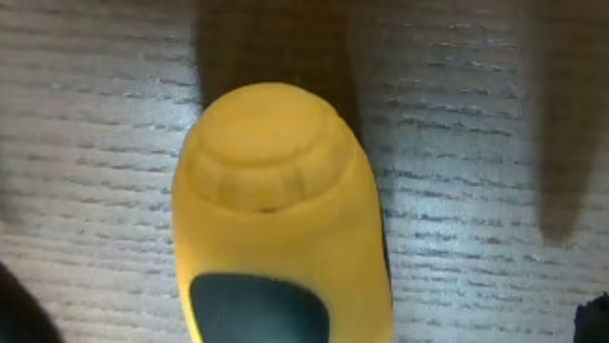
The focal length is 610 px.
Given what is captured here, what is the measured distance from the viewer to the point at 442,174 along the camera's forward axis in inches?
3.89

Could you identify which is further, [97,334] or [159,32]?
[97,334]

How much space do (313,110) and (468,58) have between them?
0.098ft

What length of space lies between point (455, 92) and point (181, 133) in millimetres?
43

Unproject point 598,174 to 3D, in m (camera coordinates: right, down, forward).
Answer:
(0.047, 0.000, 0.098)

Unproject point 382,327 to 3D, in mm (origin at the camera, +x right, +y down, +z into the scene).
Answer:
(10, 20, 83)

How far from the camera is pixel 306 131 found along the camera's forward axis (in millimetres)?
67

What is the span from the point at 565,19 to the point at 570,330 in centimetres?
6.4

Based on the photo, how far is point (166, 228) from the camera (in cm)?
10.7

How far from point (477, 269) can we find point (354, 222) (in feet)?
0.16

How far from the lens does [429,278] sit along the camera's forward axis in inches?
4.41

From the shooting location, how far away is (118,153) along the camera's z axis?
0.320 feet

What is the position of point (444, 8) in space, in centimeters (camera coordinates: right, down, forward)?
(1.9, -2.3, 8.3)

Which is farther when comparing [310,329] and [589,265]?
[589,265]

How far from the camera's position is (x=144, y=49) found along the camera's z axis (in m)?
0.09

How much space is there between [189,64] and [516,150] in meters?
0.05

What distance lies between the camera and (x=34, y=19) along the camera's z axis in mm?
85

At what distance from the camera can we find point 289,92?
0.233 ft

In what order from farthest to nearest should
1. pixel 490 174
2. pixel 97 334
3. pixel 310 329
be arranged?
pixel 97 334 > pixel 490 174 > pixel 310 329

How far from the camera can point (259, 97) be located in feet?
0.23

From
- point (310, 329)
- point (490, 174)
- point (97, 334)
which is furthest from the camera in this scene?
point (97, 334)

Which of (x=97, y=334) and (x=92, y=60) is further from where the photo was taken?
(x=97, y=334)

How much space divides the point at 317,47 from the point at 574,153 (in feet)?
0.14
